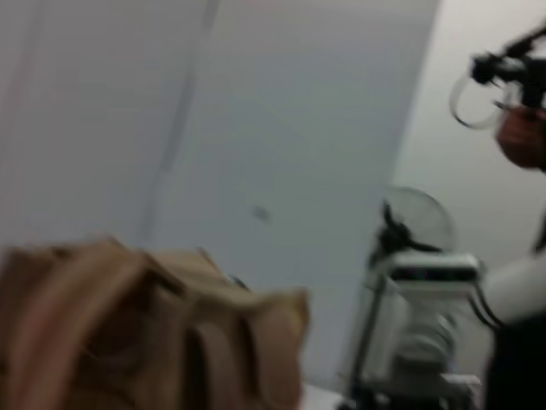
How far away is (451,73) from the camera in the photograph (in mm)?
2120

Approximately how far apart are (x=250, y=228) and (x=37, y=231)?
0.387 meters

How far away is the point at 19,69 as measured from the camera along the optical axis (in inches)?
21.58

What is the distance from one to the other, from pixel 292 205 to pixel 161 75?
30.8 cm

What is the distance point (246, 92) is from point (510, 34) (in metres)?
1.591

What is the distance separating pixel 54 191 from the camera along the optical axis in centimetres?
65.4

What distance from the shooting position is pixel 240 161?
3.115ft

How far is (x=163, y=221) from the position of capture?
96.6cm

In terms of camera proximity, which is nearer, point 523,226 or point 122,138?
point 122,138

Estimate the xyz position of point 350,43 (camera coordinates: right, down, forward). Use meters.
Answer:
(0.134, -0.280, 0.921)

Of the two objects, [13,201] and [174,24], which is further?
[174,24]

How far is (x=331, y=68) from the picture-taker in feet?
3.033

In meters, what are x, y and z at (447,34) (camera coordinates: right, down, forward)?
(0.689, -0.674, 2.105)

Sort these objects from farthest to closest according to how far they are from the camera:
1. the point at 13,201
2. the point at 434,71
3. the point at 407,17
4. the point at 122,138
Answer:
the point at 434,71 > the point at 407,17 > the point at 122,138 > the point at 13,201

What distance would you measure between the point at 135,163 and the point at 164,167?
9.9cm

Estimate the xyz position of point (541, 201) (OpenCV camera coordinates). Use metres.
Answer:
(1.175, -0.013, 2.343)

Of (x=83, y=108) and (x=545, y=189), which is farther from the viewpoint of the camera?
(x=545, y=189)

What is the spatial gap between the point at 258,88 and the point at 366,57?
0.195m

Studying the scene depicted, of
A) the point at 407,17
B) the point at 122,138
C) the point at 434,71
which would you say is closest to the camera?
the point at 122,138

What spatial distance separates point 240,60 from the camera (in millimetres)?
959

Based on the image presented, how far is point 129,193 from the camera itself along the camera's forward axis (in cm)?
82.5

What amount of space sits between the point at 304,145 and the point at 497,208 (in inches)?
68.02

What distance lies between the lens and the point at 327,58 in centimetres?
92.7
